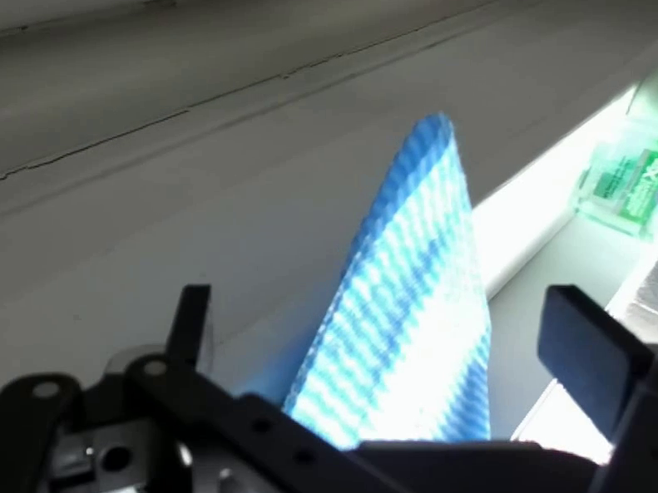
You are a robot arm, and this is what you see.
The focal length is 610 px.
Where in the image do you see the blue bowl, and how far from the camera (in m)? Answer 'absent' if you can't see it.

absent

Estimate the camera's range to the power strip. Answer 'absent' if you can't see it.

absent

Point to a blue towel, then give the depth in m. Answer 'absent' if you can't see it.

(413, 340), 0.224 meters

